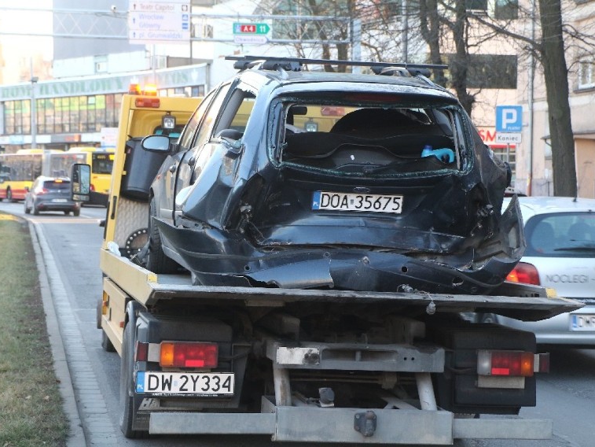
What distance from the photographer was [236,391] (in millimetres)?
5635

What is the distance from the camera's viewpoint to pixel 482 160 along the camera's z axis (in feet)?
20.1

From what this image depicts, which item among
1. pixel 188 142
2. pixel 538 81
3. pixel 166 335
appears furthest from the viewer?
pixel 538 81

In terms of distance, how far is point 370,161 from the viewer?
5964 mm

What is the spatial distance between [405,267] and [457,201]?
0.58 meters

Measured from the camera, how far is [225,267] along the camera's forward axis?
570 centimetres

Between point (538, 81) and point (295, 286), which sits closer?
point (295, 286)

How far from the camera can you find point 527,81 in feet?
132

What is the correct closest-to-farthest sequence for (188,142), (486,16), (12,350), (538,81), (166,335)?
(166,335) < (188,142) < (12,350) < (486,16) < (538,81)

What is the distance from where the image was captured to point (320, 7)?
118ft

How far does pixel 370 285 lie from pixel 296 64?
172 centimetres

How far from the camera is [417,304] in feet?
17.9

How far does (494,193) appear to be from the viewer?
6114 mm

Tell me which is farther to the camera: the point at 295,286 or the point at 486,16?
the point at 486,16

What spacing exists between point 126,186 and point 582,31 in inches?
885

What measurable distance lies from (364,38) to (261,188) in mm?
23281

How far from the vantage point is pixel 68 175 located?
56290 millimetres

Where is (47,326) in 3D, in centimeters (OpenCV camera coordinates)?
(-262, 108, 1108)

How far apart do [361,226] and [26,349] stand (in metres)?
4.61

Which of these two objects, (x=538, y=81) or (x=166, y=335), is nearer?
(x=166, y=335)

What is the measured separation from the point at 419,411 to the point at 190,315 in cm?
135

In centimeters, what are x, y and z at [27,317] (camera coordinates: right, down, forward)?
(-298, 104, 1169)

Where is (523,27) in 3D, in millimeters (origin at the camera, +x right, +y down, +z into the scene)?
(6323, -5478, 29608)
